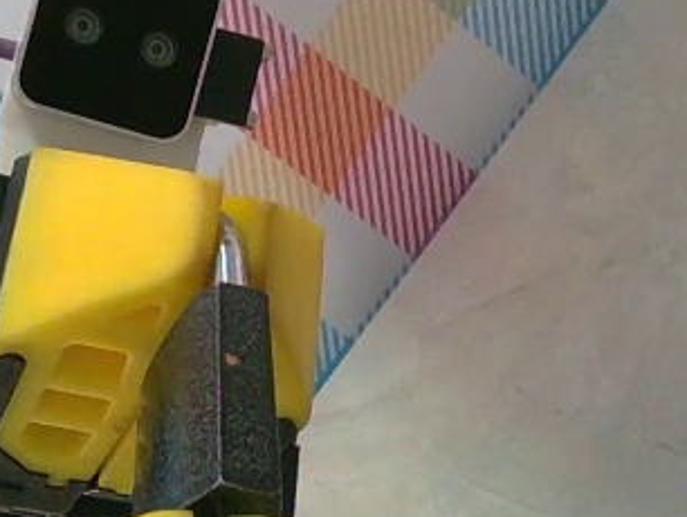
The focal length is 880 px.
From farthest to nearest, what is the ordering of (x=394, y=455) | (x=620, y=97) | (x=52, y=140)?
(x=620, y=97) → (x=394, y=455) → (x=52, y=140)

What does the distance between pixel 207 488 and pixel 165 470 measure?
0.50 inches

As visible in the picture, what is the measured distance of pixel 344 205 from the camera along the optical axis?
74.0cm

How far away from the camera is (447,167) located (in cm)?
75.6

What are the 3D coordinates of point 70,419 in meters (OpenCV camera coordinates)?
(-0.044, 0.026, 0.137)

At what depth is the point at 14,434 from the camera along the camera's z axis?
0.452 feet

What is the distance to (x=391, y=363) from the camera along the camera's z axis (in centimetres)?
63.3

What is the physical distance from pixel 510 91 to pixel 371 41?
125 millimetres

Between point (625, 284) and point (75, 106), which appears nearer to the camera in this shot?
point (75, 106)

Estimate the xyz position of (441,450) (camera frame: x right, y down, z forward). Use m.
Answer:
(0.053, 0.107, 0.514)

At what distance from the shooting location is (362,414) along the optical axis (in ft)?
2.032

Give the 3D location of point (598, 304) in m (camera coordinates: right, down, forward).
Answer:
(0.128, 0.023, 0.478)

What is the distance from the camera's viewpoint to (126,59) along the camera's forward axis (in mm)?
199

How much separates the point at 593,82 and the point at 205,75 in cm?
48.3

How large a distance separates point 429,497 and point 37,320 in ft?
1.320

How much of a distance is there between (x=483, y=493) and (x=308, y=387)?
34.3 cm

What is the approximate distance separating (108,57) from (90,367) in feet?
0.311

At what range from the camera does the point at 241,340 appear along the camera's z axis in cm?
10.3

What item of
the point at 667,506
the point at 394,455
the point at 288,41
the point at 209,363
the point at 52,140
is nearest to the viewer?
the point at 209,363

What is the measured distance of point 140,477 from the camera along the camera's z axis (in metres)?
0.111

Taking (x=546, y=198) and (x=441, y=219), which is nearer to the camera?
(x=546, y=198)

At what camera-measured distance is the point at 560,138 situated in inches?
24.84

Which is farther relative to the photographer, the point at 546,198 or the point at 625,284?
the point at 546,198
